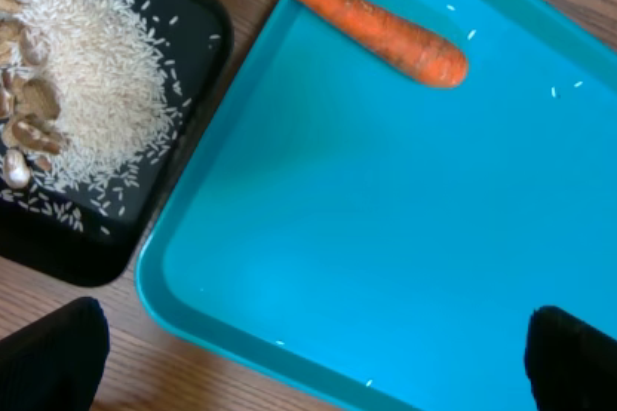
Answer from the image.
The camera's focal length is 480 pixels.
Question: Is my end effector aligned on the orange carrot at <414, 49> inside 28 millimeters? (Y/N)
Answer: N

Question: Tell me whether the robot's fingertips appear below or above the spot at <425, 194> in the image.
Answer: below

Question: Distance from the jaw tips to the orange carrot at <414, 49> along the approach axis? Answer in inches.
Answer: 7.8 inches

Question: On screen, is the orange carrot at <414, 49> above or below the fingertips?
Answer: above

